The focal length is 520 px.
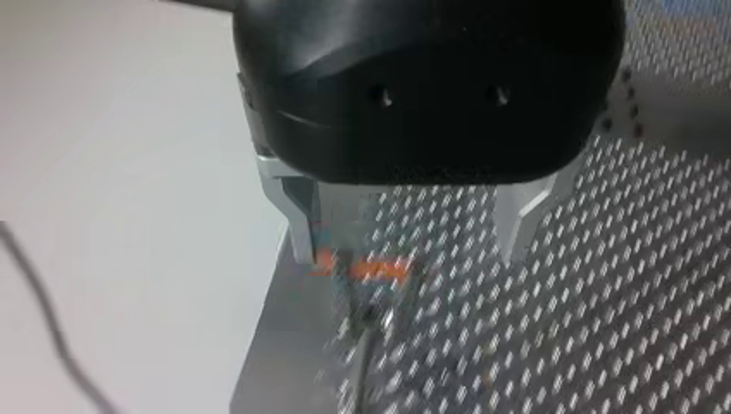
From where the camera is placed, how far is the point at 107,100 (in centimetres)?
48.4

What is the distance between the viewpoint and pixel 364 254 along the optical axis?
0.378 m

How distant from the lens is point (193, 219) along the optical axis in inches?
15.77

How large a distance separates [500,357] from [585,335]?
6.4 cm

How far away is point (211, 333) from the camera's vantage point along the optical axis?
34.1 cm

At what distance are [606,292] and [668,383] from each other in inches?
2.76

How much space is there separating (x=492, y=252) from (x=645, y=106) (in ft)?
0.857

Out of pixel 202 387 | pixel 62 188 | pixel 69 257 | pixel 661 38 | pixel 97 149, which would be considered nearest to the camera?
pixel 202 387

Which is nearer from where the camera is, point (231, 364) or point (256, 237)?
point (231, 364)

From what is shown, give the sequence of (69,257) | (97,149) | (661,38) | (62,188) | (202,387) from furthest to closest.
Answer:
(661,38), (97,149), (62,188), (69,257), (202,387)

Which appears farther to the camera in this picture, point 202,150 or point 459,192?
point 202,150

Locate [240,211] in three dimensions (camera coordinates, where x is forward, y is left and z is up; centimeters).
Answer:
(41.0, 10.2, 0.9)

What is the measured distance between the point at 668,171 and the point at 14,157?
55.2 cm

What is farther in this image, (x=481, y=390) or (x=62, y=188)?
(x=62, y=188)

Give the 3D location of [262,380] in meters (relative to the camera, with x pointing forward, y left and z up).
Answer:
(0.317, 0.066, -0.095)

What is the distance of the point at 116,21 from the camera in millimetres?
574

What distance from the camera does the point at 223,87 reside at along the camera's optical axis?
0.515 m

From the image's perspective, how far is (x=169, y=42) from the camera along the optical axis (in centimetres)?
56.1

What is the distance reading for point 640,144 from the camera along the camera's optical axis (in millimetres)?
482

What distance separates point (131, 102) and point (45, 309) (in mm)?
219

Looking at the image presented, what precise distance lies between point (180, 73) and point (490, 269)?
14.26 inches

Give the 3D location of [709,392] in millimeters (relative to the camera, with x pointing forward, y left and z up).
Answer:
(337, -217, -109)

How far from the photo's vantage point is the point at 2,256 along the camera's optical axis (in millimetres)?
367
